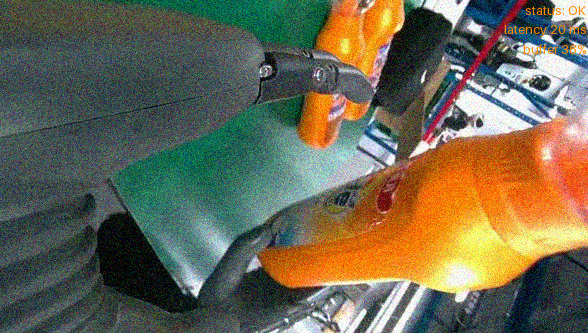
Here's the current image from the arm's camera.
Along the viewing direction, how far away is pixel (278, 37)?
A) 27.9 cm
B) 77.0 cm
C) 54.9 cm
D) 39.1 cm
D
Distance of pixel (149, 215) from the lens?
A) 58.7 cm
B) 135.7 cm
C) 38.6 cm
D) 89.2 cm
C
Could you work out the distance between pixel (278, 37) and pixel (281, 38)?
0.9 cm.
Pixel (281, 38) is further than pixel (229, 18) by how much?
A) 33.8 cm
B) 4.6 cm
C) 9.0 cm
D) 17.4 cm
C
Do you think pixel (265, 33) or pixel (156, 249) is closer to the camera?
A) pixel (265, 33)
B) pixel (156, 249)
A
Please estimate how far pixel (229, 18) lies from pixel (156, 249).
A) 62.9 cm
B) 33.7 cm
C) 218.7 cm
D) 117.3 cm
B
